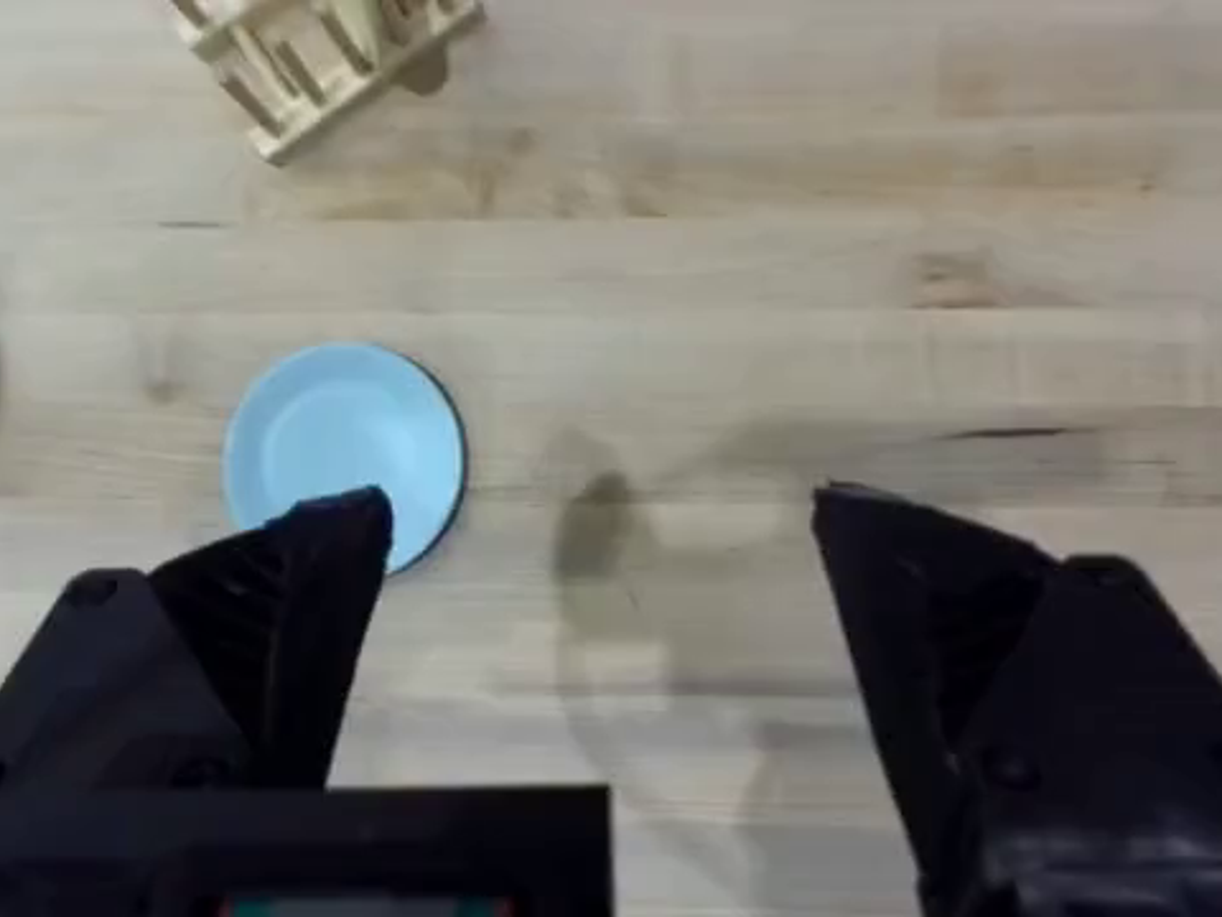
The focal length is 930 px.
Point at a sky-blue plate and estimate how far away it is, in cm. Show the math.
Location: (344, 447)
Edge pixels: (235, 415), (464, 483)
Apparent span = sqrt((464 - 235)^2 + (483 - 415)^2) = 239 px
Physical span: about 11.6 cm
Depth = focal length * physical span / apparent span = 930 * 11.6 / 239 = 45.1 cm
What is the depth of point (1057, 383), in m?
0.427
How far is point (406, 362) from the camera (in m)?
0.441
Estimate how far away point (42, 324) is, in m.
0.463
